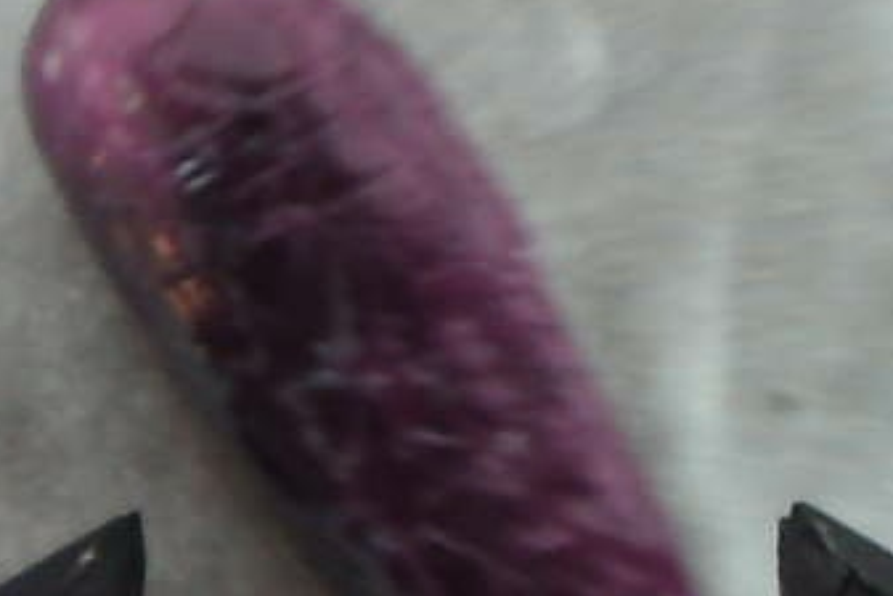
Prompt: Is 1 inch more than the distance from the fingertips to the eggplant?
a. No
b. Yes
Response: b.

